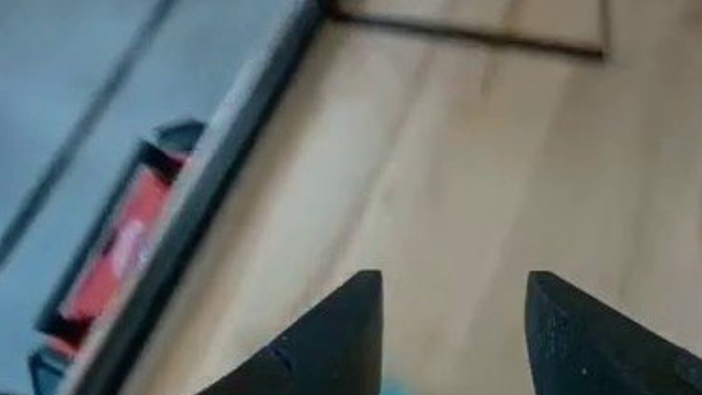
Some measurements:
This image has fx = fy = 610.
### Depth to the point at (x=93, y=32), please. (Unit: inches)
About 82.2 inches from the camera.

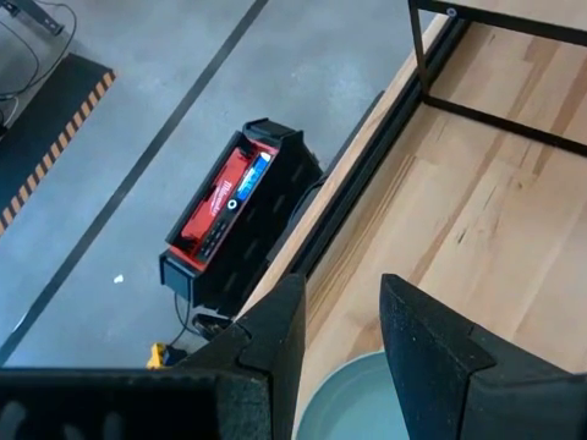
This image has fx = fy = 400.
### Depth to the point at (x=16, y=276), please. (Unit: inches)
About 73.7 inches from the camera.

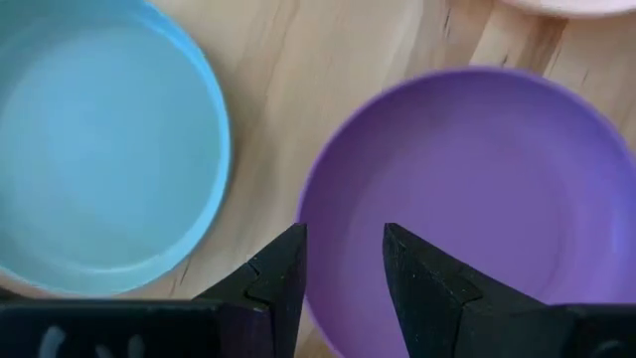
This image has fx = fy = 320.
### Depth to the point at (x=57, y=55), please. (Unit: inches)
About 7.9 inches from the camera.

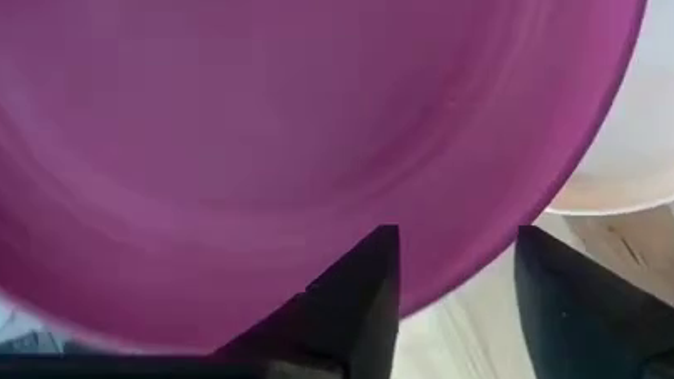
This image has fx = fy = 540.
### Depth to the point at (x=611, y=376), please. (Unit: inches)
About 2.5 inches from the camera.

